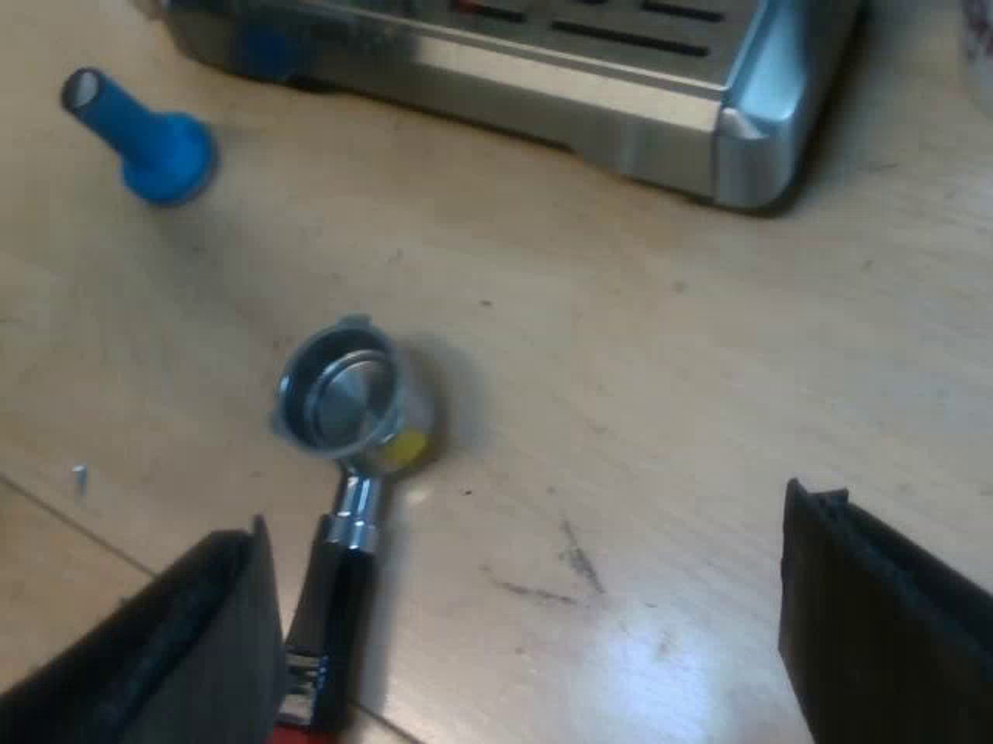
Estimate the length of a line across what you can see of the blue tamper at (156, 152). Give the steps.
Physical size ≈ 7.5 cm
Opposite edges: (63, 106), (211, 179)
Size in the image = √((211 - 63)² + (179 - 106)²) = 165 px
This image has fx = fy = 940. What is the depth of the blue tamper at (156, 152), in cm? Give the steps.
Depth = focal length · physical size / size in the image = 940 · 7.5 / 165 = 42.7 cm
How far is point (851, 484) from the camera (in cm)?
34.6
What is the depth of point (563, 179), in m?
0.423
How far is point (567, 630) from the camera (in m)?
0.362
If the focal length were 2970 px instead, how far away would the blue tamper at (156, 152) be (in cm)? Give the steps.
Depth = focal length · physical size / size in the image = 2970 · 7.5 / 165 = 135.0 cm
